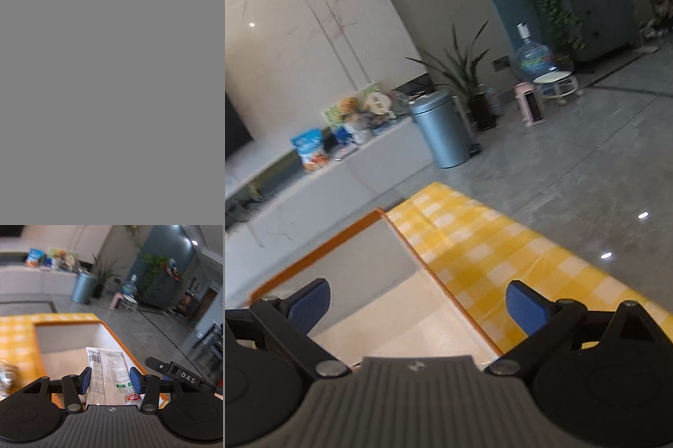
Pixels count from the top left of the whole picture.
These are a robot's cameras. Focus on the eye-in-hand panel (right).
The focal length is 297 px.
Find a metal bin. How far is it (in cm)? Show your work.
Pixel: (443, 129)
Opposite edges: (425, 139), (462, 120)
Span in pixels = √((462 − 425)² + (139 − 120)²) = 42 px
Real span ≈ 22.7 cm
Distance from the camera = focal length × real span ÷ span in pixels = 297 × 22.7 ÷ 42 = 160.5 cm
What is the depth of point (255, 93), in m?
1.46
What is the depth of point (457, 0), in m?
1.66
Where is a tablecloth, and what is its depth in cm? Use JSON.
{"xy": [502, 257], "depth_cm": 35.3}
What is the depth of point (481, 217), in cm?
43.8
